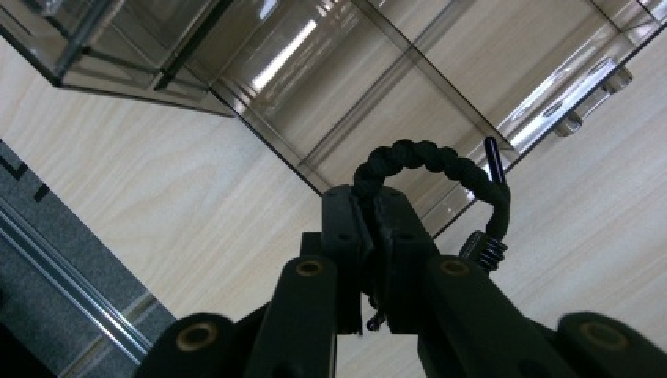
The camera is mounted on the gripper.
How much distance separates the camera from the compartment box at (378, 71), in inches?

Depth: 6.7 in.

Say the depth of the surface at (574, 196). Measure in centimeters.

16.8 cm, roughly.

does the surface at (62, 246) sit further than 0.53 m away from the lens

yes

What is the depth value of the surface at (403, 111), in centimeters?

17.2 cm.

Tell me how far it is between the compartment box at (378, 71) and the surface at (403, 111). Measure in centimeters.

Approximately 2.3 cm.

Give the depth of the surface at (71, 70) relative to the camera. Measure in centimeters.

About 7.9 cm from the camera.

